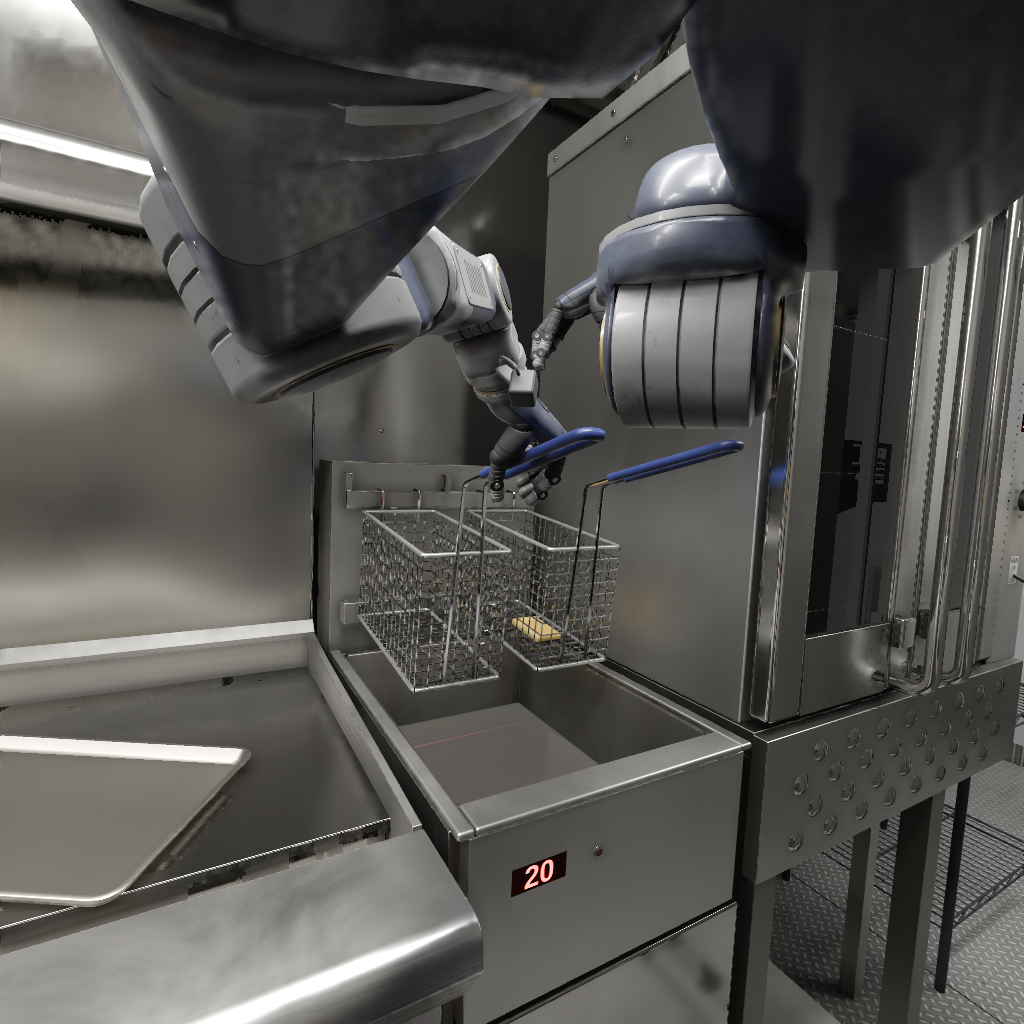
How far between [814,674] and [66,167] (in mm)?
1149

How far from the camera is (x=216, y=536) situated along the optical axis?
1025mm

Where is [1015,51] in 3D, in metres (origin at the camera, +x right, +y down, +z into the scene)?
(0.164, -0.150, 0.185)

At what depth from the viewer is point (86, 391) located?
913 millimetres

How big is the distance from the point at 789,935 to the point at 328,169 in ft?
7.16

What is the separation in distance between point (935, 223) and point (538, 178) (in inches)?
53.68

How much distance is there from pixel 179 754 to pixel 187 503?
434 mm

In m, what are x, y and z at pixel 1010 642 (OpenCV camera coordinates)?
(1.030, 0.270, 1.173)

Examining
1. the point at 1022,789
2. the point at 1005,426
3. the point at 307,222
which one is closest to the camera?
the point at 307,222

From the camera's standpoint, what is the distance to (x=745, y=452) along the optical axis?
80.3 cm

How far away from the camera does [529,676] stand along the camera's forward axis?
4.028 ft

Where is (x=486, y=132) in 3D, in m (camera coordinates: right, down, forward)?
(-0.004, -0.056, 0.084)

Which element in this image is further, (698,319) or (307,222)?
(698,319)

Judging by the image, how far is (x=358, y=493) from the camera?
3.378 feet

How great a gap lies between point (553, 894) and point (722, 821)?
27.2 centimetres

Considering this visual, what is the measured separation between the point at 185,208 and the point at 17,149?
77.3cm

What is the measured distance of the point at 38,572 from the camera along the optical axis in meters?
0.91

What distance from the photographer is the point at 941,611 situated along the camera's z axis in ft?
2.83

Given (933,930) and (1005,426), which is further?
(933,930)

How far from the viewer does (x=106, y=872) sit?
0.55m

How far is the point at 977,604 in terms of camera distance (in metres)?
0.91

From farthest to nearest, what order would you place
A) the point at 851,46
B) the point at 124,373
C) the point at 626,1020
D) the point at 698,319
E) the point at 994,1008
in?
the point at 994,1008 > the point at 124,373 > the point at 626,1020 > the point at 698,319 > the point at 851,46

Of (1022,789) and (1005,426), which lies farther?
(1022,789)
